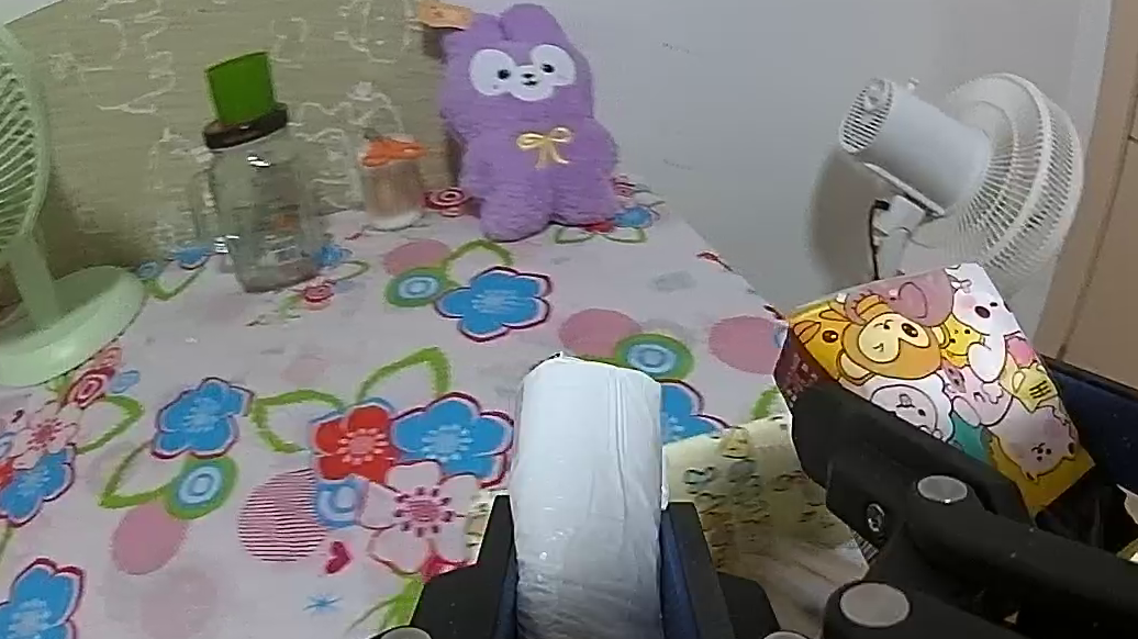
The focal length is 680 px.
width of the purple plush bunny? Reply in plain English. Looks like 11.8cm.
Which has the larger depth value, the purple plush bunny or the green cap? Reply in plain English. I think the purple plush bunny.
